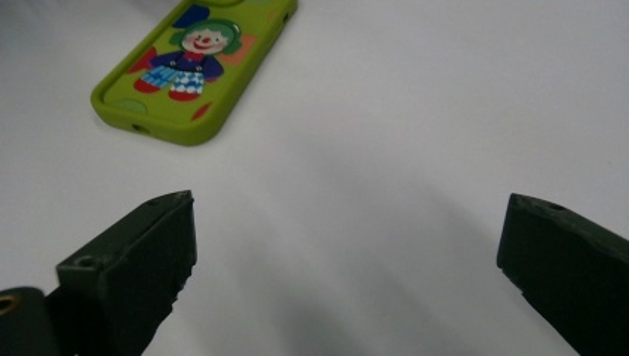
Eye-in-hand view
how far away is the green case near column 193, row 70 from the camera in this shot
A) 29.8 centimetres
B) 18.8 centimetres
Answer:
B)
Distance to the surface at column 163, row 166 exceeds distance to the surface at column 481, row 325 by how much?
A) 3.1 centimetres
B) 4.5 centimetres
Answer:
B)
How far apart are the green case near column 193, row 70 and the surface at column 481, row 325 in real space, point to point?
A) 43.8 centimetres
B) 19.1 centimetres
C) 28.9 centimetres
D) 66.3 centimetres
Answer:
B)
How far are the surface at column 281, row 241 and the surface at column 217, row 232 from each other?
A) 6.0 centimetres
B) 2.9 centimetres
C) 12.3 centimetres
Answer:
B)
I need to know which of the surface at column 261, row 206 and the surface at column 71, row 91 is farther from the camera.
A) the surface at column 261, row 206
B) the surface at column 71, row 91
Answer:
B)
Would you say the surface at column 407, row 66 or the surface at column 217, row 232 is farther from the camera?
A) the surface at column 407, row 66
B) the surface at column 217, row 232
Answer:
A)
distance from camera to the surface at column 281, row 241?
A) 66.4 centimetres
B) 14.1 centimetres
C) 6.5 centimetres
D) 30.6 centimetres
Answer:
B)
